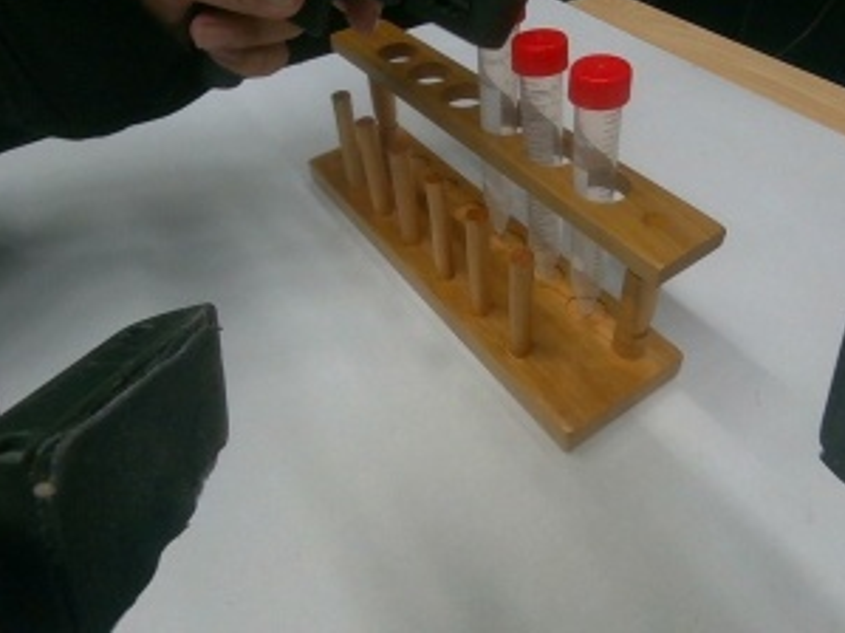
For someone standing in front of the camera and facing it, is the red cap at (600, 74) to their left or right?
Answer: left
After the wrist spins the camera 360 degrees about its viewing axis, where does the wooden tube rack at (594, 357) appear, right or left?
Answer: right
